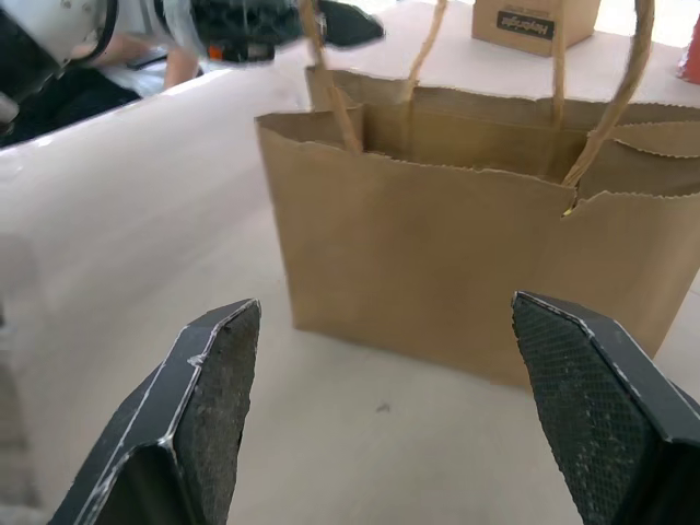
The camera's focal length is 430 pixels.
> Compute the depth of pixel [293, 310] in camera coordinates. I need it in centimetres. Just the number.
28.0
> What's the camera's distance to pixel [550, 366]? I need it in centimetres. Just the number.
8.4
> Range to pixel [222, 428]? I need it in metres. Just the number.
0.073
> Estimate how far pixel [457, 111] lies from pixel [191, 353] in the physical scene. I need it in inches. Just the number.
8.2
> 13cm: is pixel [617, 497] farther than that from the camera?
nope
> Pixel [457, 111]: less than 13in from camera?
yep
